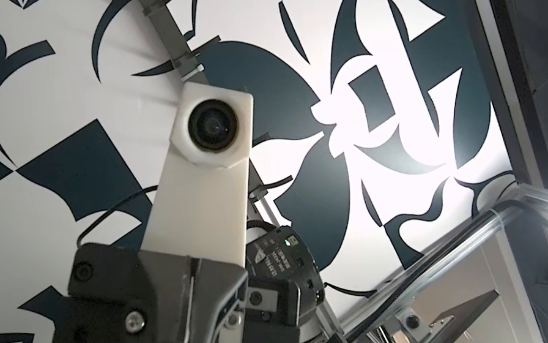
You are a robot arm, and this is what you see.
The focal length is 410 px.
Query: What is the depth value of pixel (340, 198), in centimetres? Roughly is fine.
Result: 76
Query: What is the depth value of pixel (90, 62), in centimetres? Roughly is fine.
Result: 57
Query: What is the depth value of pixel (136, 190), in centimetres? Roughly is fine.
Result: 63
